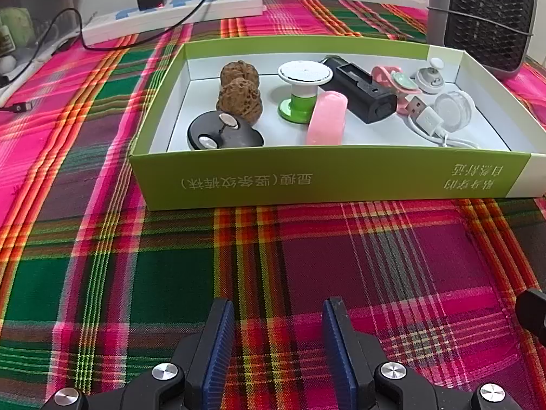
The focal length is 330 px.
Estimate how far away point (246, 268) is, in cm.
14.2
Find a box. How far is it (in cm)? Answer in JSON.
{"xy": [387, 161], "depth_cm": 14.1}
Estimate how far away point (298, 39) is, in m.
0.228
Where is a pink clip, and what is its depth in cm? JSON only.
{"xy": [330, 112], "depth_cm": 17.3}
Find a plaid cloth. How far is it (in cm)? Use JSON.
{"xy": [44, 279], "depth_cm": 13.5}
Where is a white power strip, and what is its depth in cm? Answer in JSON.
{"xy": [233, 4], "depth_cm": 36.7}
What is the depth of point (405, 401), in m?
0.066
